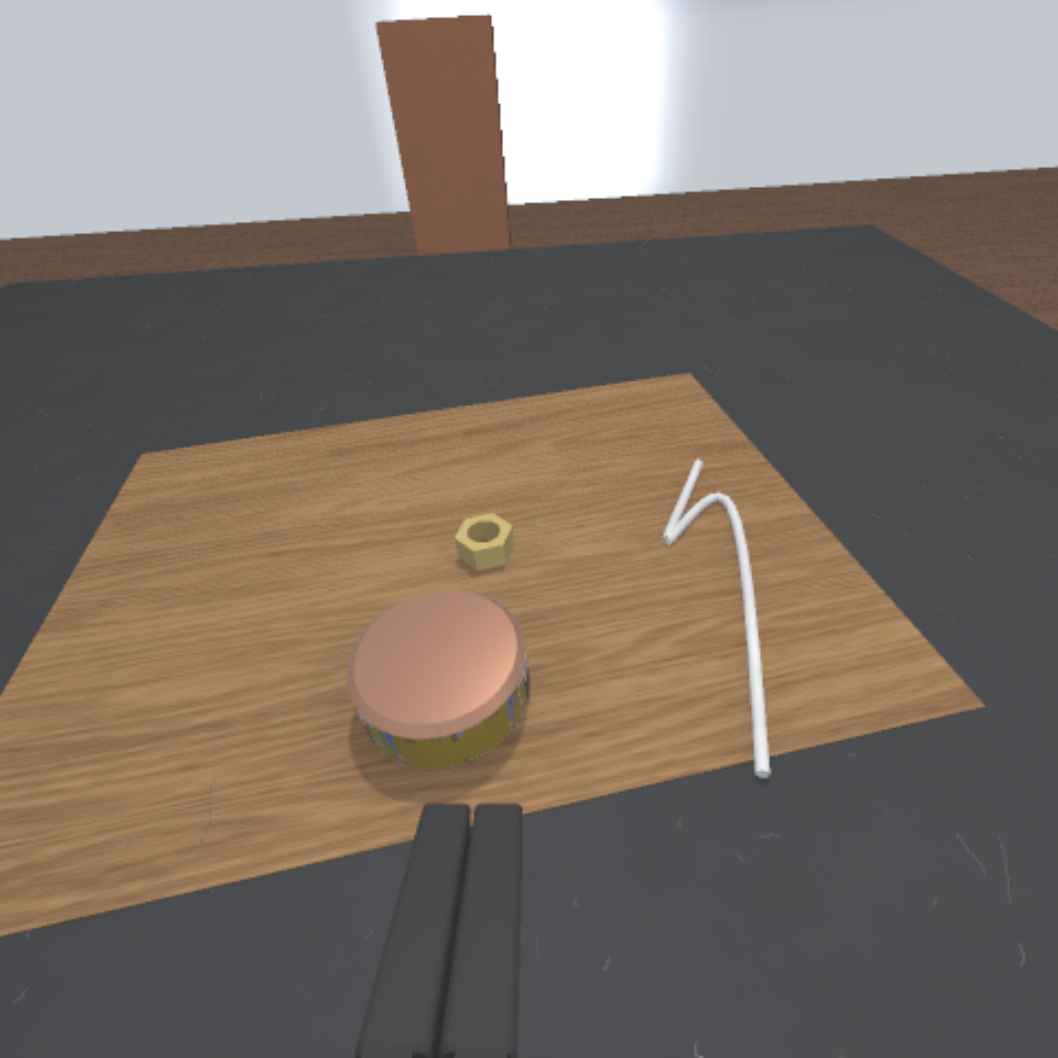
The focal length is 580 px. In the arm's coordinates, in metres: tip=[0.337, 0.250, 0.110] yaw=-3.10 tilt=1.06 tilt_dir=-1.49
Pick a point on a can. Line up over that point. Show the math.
Can: at (439, 677)
Going straight down, the gripper lands at: (530, 1006)
Error right in the image ≈ -0.039 m
Error up in the image ≈ 0.112 m
Image right, in the arm's axes = (cos(yaw), sin(yaw)) = (cos(-3.10), sin(-3.10)) = (-0.999, -0.042)
Image up, in the arm's axes = (-sin(yaw), cos(yaw)) = (0.042, -0.999)
Move = error right * image right + error up * image up = -0.039 * (-0.999, -0.042) + 0.112 * (0.042, -0.999) = (0.044, -0.110) m
New position = tip + move = (0.337, 0.250) + (0.044, -0.110) = (0.381, 0.140) m
Length of the move = sqrt(0.044^2 + (-0.110)^2) = 0.118 m
Lined up already (within 0.02 m)? 0.118 >= 0.02, so no
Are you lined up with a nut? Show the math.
Nut: at (483, 532)
Going straight down, the gripper lands at: (530, 1006)
Error right in the image ≈ -0.032 m
Error up in the image ≈ 0.243 m
Image right, in the arm's axes = (cos(yaw), sin(yaw)) = (cos(-3.10), sin(-3.10)) = (-0.999, -0.042)
Image up, in the arm's axes = (-sin(yaw), cos(yaw)) = (0.042, -0.999)
Move = error right * image right + error up * image up = -0.032 * (-0.999, -0.042) + 0.243 * (0.042, -0.999) = (0.042, -0.241) m
New position = tip + move = (0.337, 0.250) + (0.042, -0.241) = (0.379, 0.009) m
Length of the move = sqrt(0.042^2 + (-0.241)^2) = 0.245 m
Lined up (within 0.02 m)? 0.245 >= 0.02, so no
